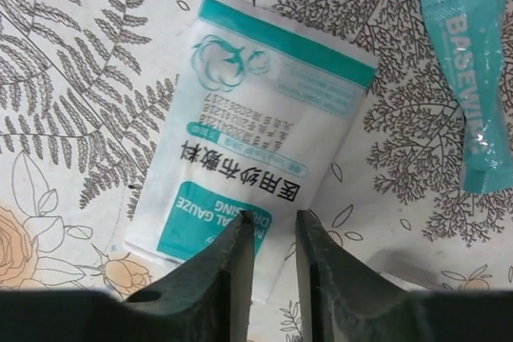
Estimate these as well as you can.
> To close up the space between the gripper and the teal sachet, which way should the gripper move sideways?
A. right B. left
A.
> what's the camera-frame offset from the teal sachet at 473,69 to the gauze packet at 250,137 (left/right, up/down, forward/back)?
A. left by 7 centimetres, down by 2 centimetres, forward by 2 centimetres B. right by 7 centimetres, down by 2 centimetres, forward by 2 centimetres
A.
